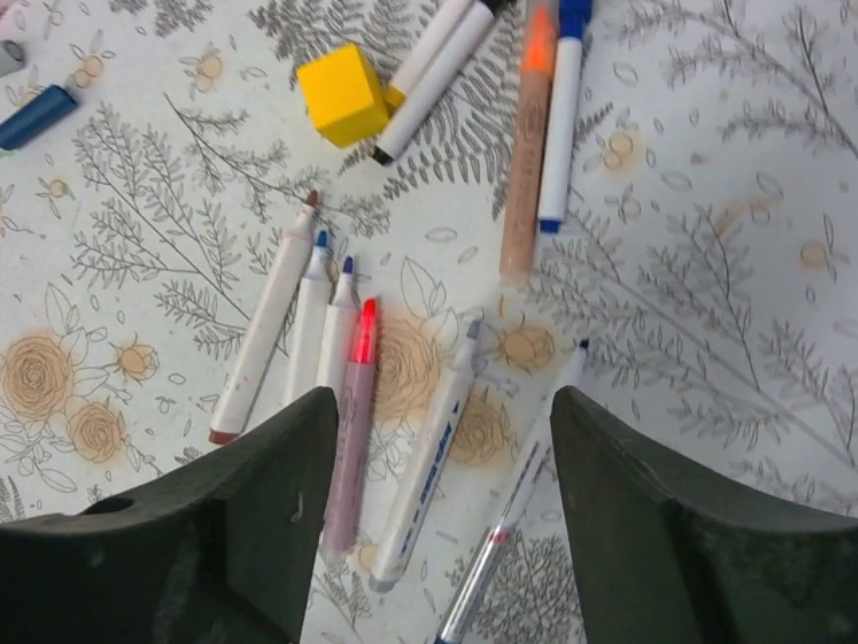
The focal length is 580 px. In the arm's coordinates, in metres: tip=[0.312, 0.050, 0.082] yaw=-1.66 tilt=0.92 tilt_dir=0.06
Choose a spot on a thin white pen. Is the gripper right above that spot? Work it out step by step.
Thin white pen: pixel (449, 399)
Where the gripper would land: (484, 380)
Error right in the picture: about -0.012 m
Error up in the picture: about -0.006 m
Picture right, in the arm's axes = (cos(yaw), sin(yaw)) = (cos(-1.66), sin(-1.66)) = (-0.089, -0.996)
Picture up, in the arm's axes = (-sin(yaw), cos(yaw)) = (0.996, -0.089)
Move = error right * picture right + error up * picture up = -0.012 * (-0.089, -0.996) + (-0.006) * (0.996, -0.089) = (-0.005, 0.012) m
New position = tip + move = (0.312, 0.050) + (-0.005, 0.012) = (0.307, 0.062) m
Length of the move = sqrt((-0.005)^2 + 0.012^2) = 0.013 m
Lined up (within 0.02 m)? 0.013 < 0.02, so yes
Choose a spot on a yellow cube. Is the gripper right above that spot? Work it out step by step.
Yellow cube: pixel (338, 81)
Where the gripper would land: (484, 380)
Error right in the picture: about -0.050 m
Error up in the picture: about 0.112 m
Picture right, in the arm's axes = (cos(yaw), sin(yaw)) = (cos(-1.66), sin(-1.66)) = (-0.089, -0.996)
Picture up, in the arm's axes = (-sin(yaw), cos(yaw)) = (0.996, -0.089)
Move = error right * picture right + error up * picture up = -0.050 * (-0.089, -0.996) + 0.112 * (0.996, -0.089) = (0.116, 0.040) m
New position = tip + move = (0.312, 0.050) + (0.116, 0.040) = (0.428, 0.090) m
Length of the move = sqrt(0.116^2 + 0.040^2) = 0.123 m
Lined up (within 0.02 m)? 0.123 >= 0.02, so no
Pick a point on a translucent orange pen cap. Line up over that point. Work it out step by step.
Translucent orange pen cap: pixel (540, 30)
Where the gripper would land: (484, 380)
Error right in the picture: about 0.024 m
Error up in the picture: about 0.132 m
Picture right, in the arm's axes = (cos(yaw), sin(yaw)) = (cos(-1.66), sin(-1.66)) = (-0.089, -0.996)
Picture up, in the arm's axes = (-sin(yaw), cos(yaw)) = (0.996, -0.089)
Move = error right * picture right + error up * picture up = 0.024 * (-0.089, -0.996) + 0.132 * (0.996, -0.089) = (0.129, -0.036) m
New position = tip + move = (0.312, 0.050) + (0.129, -0.036) = (0.441, 0.014) m
Length of the move = sqrt(0.129^2 + (-0.036)^2) = 0.134 m
Already lined up (within 0.02 m)? 0.134 >= 0.02, so no
